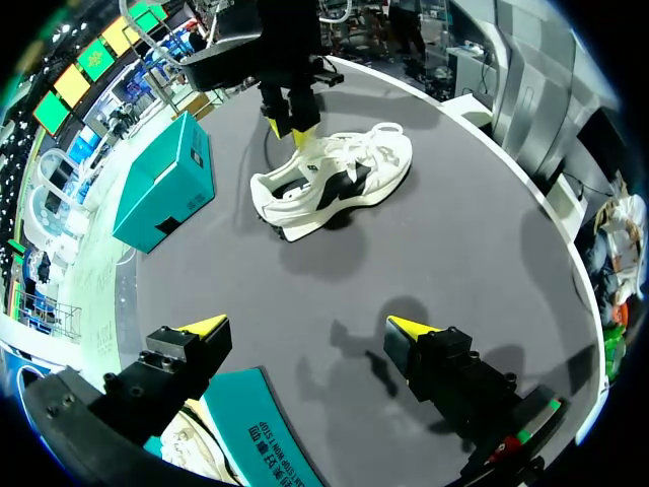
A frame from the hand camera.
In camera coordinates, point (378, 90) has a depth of 19.6in.
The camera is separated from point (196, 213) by 19.1in.
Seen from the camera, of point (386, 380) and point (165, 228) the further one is point (165, 228).
